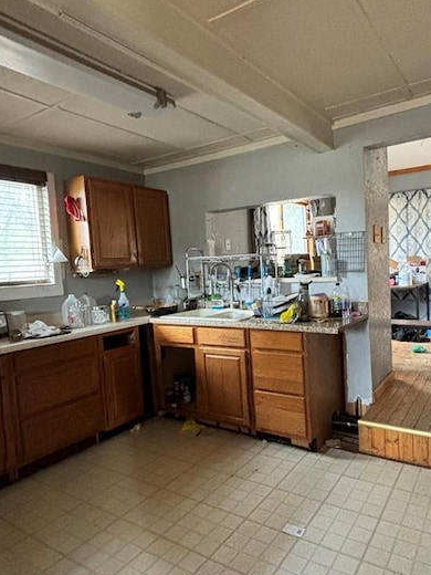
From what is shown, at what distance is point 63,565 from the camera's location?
1812mm

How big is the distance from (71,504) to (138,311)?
6.16 ft

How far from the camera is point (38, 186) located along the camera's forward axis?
3389 millimetres

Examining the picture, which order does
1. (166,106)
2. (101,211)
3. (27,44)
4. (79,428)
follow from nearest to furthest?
(27,44) → (166,106) → (79,428) → (101,211)

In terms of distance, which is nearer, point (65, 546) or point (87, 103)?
point (65, 546)

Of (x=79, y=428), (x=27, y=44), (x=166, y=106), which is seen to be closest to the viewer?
(x=27, y=44)

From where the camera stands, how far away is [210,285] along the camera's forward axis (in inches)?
149

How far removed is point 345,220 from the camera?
2852 millimetres

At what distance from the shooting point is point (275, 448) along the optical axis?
270 centimetres

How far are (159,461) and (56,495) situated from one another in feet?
2.07

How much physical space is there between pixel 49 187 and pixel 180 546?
286 centimetres

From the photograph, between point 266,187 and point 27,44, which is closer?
point 27,44

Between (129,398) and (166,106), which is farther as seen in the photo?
(129,398)

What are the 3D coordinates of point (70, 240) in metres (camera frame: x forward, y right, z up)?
(3.54, -1.23, 0.40)

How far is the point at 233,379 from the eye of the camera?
290cm

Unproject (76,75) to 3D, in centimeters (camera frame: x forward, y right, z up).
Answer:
(195, -64, 99)

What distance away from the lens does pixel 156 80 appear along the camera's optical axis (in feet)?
7.46

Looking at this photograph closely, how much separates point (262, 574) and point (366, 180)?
8.22 feet

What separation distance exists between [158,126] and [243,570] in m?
2.85

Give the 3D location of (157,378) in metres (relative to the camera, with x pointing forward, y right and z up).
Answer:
(3.44, -0.48, -0.80)

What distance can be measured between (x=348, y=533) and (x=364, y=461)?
28.4 inches

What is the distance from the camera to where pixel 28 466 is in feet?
8.89

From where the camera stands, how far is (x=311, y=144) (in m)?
2.73
